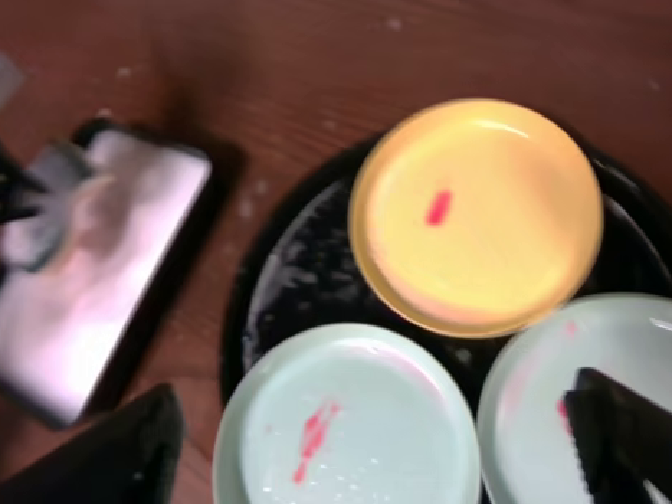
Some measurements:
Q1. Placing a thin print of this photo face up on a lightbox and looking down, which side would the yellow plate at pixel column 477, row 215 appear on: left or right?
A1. right

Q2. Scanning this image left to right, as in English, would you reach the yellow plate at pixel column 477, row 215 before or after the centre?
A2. after

